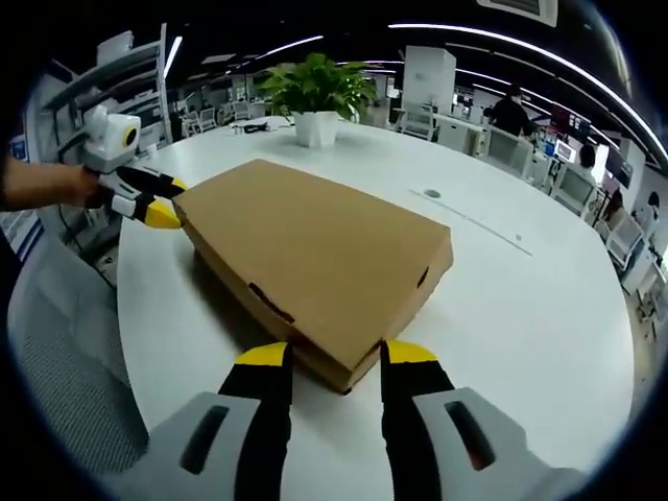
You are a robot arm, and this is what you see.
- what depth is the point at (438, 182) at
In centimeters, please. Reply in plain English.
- About 49.5 cm.
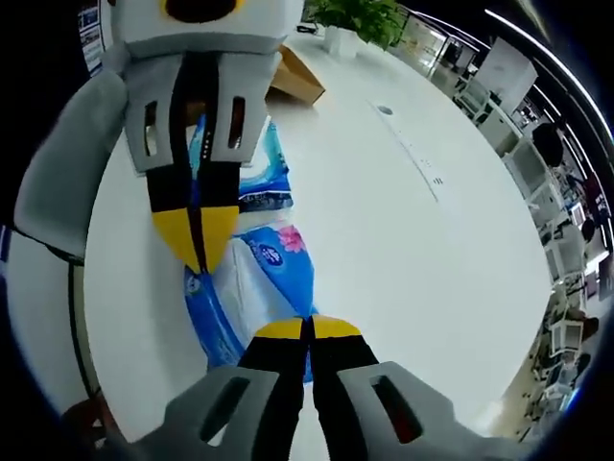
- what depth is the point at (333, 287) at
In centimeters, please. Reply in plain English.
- About 20.5 cm.
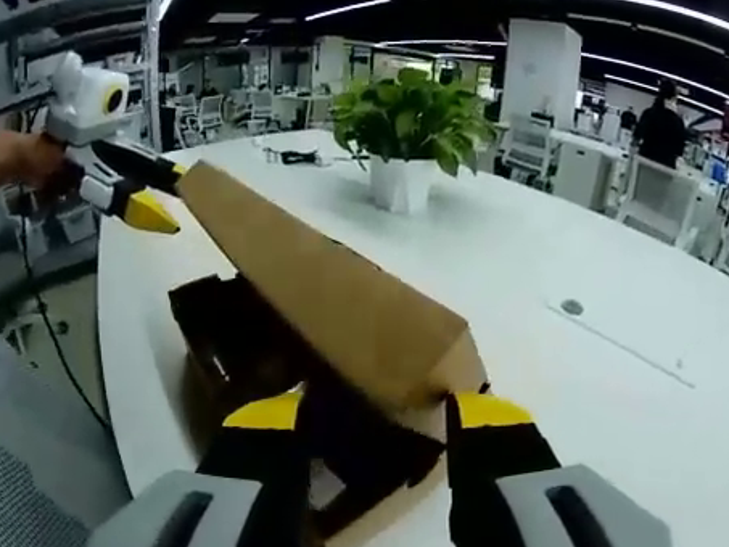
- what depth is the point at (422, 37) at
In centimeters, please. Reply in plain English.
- About 529.7 cm.
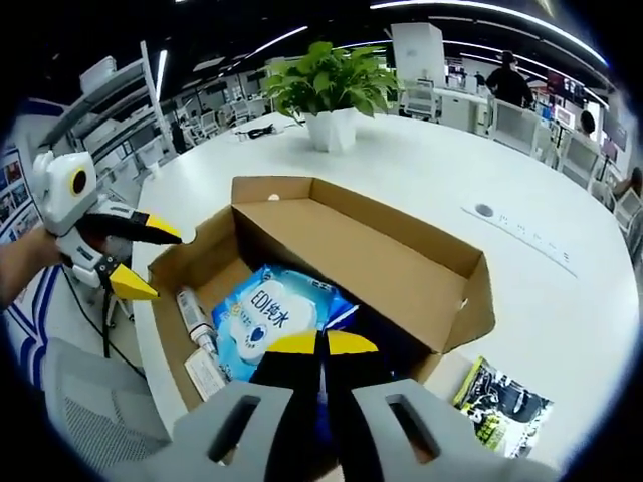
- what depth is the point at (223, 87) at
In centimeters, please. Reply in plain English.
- About 455.2 cm.
